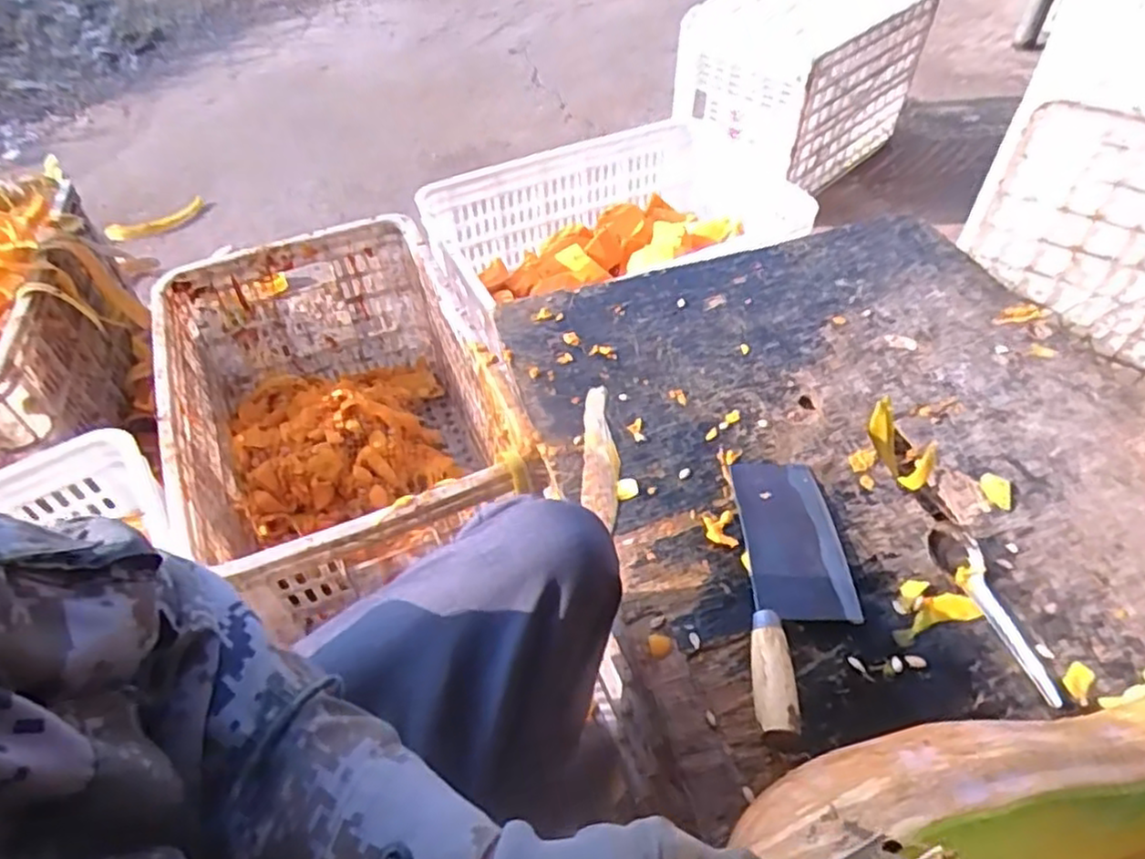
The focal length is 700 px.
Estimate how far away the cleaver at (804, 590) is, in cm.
58.2
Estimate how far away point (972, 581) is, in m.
0.562
